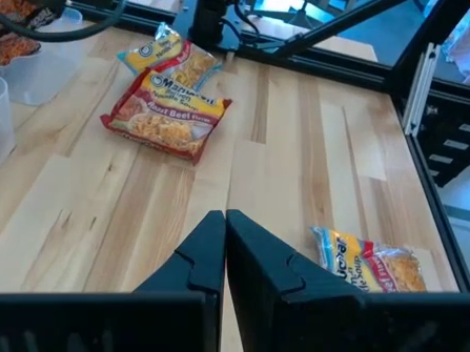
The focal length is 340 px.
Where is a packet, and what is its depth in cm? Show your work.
Location: (379, 267)
Edges: (320, 253), (422, 279)
Span in pixels = √((422 - 320)² + (279 - 253)²) = 105 px
Real span ≈ 10.4 cm
Depth = focal length × real span / span in pixels = 340 × 10.4 / 105 = 33.7 cm
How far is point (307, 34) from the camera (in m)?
0.595
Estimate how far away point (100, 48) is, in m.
0.586
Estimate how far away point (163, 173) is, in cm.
42.4
